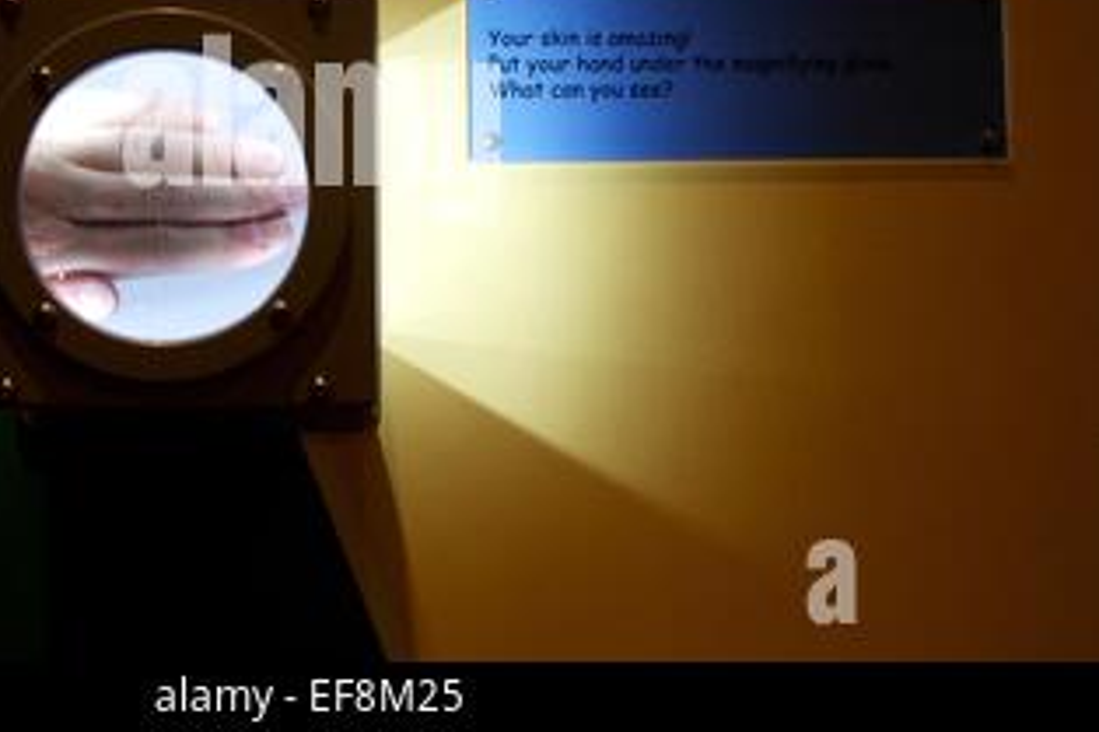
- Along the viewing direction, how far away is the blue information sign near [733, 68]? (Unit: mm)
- 1001 millimeters.
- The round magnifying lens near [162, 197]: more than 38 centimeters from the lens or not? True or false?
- True.
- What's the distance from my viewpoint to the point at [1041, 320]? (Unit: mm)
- 997 millimeters.
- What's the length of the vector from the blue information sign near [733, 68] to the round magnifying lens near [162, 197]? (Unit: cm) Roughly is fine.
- 30 centimeters.
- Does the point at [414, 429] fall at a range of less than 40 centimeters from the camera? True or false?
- False.
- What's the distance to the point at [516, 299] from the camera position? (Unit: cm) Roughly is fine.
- 100 centimeters.
